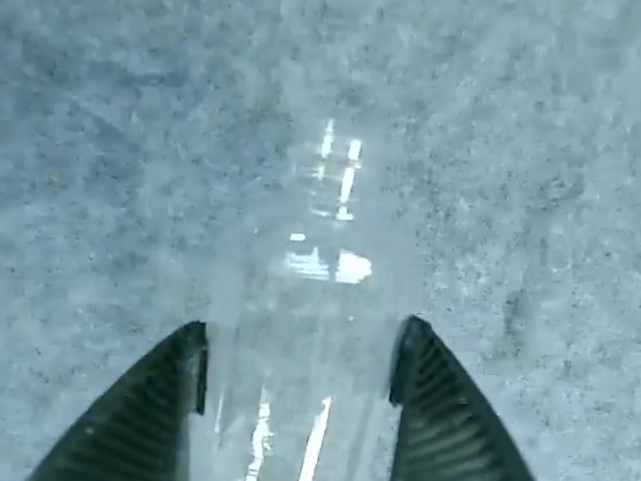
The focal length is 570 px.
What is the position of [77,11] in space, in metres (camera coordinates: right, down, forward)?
(-0.063, -0.059, 0.145)

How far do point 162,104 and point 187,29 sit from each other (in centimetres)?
2.1

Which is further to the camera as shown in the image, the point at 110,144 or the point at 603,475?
the point at 603,475

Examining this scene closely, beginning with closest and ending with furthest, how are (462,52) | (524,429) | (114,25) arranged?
(114,25) < (462,52) < (524,429)

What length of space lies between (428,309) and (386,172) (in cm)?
4.7

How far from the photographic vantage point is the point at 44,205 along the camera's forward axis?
15.3cm

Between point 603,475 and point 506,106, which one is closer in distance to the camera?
point 506,106

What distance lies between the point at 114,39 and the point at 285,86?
0.047m

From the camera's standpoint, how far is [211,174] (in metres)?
0.161

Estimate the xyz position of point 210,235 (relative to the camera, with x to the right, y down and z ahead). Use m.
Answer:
(-0.032, -0.001, 0.164)

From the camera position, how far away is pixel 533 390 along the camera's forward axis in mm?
201

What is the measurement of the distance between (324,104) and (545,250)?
0.289 feet

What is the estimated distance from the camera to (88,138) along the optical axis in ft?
0.499

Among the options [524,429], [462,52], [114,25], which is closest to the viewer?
[114,25]

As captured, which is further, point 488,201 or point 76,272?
point 488,201

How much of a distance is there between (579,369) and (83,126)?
179 millimetres

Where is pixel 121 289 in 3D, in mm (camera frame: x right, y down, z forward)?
(-57, 14, 162)

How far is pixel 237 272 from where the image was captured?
169 mm

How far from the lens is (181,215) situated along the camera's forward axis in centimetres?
16.1

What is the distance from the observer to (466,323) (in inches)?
7.46

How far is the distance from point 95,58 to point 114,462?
0.109 m

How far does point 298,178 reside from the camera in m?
0.167

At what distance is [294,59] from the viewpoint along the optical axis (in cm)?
16.0
